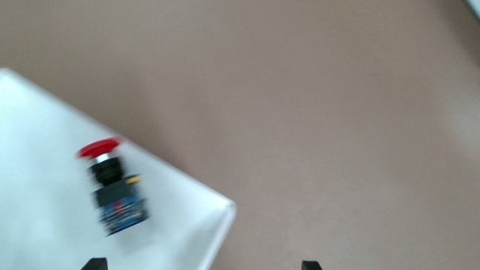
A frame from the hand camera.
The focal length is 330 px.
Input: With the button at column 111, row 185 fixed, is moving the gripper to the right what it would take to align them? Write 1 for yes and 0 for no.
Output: 0
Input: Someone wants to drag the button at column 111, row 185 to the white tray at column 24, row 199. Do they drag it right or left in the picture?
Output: Left
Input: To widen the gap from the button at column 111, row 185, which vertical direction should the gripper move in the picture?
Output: Down
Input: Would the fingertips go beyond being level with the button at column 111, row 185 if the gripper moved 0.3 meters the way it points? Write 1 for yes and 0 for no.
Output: 1
